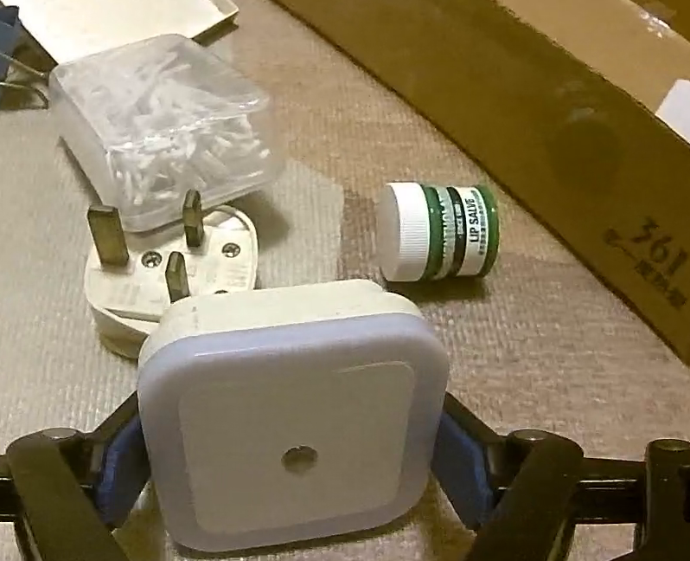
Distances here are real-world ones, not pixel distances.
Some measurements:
The spot at pixel 161,293 and the spot at pixel 175,165 sit about 35 mm from each other.
The spot at pixel 556,110 and the spot at pixel 362,384 sit about 130 mm from each other.
The vector from the spot at pixel 416,12 to the spot at pixel 549,325 has a length of 120 mm.
Looking through the camera, the spot at pixel 549,325 is about 205 mm away.
Of the spot at pixel 362,384 and the spot at pixel 161,293, the camera is farther from the spot at pixel 161,293.
Relative to the camera, the spot at pixel 556,110 sits at a depth of 196 mm.
Between the spot at pixel 175,165 and the spot at pixel 517,139, the object deeper in the scene is the spot at pixel 517,139.
The spot at pixel 416,12 has a depth from the camera of 222 mm.
